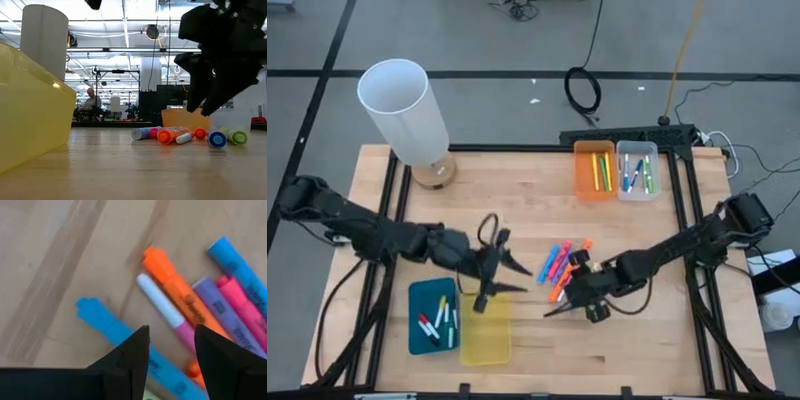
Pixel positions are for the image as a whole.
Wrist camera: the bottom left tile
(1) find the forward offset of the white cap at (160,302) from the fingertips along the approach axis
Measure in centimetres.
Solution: 3.0
